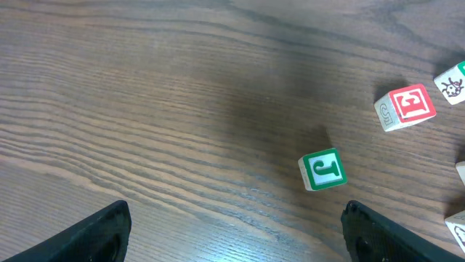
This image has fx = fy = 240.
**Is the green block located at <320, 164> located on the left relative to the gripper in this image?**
No.

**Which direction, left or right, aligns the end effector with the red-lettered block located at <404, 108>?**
Right.

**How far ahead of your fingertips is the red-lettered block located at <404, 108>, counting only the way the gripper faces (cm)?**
11.6 cm.

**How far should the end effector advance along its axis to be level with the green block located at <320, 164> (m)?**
0.094 m.

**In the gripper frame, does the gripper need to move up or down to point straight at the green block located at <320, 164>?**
Down.

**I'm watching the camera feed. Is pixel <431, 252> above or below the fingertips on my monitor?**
Below.

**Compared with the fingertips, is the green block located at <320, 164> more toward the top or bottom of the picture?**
Top.

